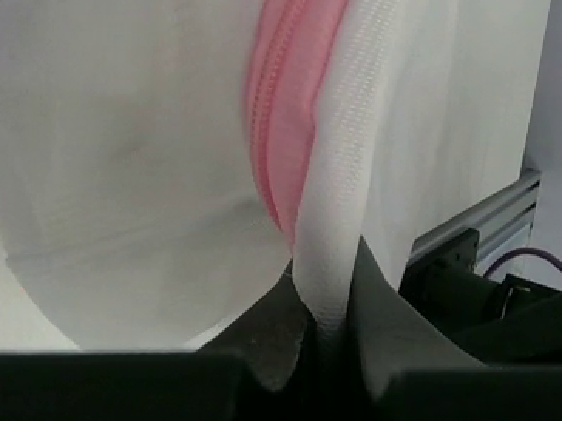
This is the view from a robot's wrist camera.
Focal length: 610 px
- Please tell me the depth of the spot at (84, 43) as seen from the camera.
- 0.196 m.
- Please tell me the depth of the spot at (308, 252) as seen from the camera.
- 0.107 m.
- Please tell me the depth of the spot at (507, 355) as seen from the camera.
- 0.205 m.
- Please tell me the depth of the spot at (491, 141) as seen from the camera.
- 0.587 m.
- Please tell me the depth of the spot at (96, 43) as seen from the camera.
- 0.195 m.
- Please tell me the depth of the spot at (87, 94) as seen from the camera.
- 0.200 m.
